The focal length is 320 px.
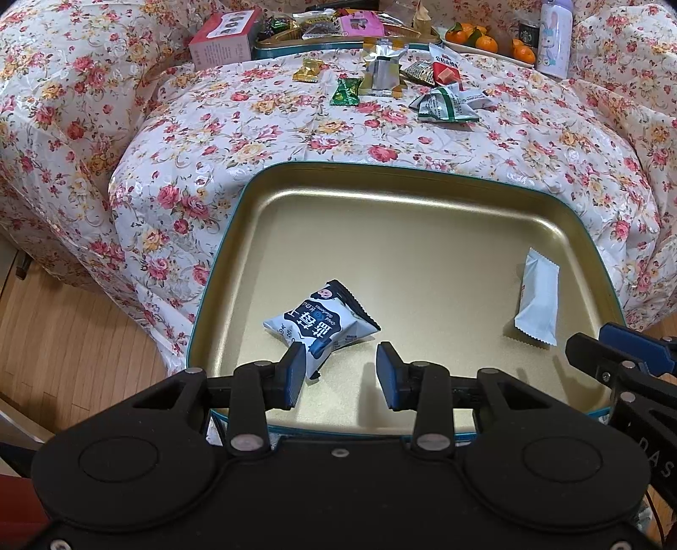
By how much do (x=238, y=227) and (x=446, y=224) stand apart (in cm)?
17.4

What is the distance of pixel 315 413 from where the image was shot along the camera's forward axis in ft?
0.604

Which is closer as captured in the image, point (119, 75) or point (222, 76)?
point (119, 75)

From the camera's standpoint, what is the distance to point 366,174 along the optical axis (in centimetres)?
26.5

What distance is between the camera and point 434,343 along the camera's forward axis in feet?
0.691

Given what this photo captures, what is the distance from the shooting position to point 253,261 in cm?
24.3

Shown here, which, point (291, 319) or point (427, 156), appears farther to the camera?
point (427, 156)

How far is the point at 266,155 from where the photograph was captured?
0.277 meters

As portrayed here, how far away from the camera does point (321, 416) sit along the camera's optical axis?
18.4cm

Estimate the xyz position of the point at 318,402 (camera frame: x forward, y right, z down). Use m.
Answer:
(0.188, -0.014, 0.081)

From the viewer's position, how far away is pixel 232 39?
0.364 m

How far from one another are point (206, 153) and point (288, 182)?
9.9 centimetres

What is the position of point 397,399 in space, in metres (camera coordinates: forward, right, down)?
(0.095, 0.018, 0.040)

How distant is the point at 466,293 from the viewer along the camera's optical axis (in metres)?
0.231

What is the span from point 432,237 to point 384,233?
0.136 ft

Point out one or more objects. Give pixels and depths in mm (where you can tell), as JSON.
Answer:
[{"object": "gold tin tray", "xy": [405, 220], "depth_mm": 265}, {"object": "plain white packet", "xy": [538, 296], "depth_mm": 202}, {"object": "lilac bottle", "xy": [554, 38]}, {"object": "pink box", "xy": [222, 40], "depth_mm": 361}]

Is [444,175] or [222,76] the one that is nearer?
[444,175]

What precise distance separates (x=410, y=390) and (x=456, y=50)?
0.555m
